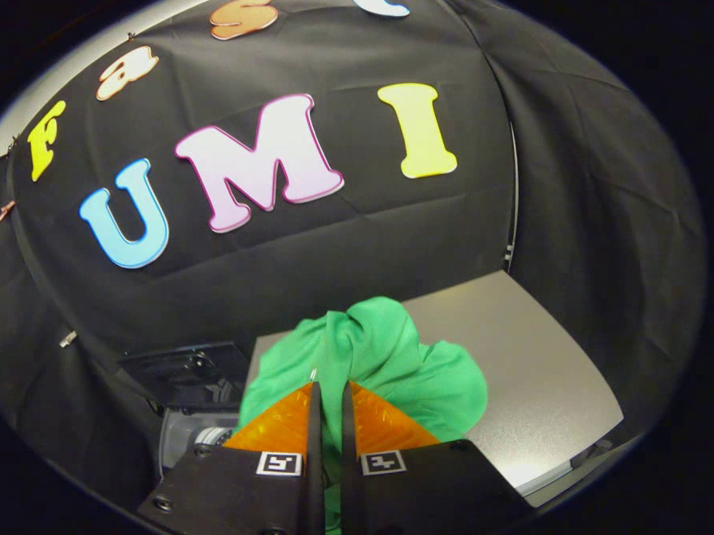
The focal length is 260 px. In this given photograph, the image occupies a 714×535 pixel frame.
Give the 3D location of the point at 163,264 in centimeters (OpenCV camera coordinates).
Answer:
(-55.4, -1.6, 60.4)

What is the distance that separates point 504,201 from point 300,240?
0.630m

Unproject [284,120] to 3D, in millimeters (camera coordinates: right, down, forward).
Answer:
(-157, -395, 499)

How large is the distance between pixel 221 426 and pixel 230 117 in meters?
0.845

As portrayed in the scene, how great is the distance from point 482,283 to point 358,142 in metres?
0.453

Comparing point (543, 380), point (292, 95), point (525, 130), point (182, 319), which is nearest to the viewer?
point (543, 380)

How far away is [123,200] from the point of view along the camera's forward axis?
481mm

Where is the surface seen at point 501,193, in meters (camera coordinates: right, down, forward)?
(0.448, -0.264, 0.685)

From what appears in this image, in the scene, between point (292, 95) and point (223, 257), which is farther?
point (223, 257)

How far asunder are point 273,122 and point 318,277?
484 mm

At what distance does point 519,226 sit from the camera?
0.723 m

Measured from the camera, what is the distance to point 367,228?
0.671m

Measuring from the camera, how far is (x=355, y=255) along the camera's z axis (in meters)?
0.704

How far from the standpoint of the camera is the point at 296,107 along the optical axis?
19.18 inches

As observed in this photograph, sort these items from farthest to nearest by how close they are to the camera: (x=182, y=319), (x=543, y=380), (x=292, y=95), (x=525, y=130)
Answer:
(x=182, y=319) > (x=525, y=130) > (x=292, y=95) > (x=543, y=380)

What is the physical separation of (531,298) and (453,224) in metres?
0.449

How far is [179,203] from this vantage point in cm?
53.8

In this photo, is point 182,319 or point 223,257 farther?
point 182,319

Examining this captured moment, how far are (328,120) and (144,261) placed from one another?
0.677m

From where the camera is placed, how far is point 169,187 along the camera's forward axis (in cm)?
51.0

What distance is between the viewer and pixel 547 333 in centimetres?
24.8

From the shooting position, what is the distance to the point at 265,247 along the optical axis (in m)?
0.648

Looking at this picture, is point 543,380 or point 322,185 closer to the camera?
point 543,380
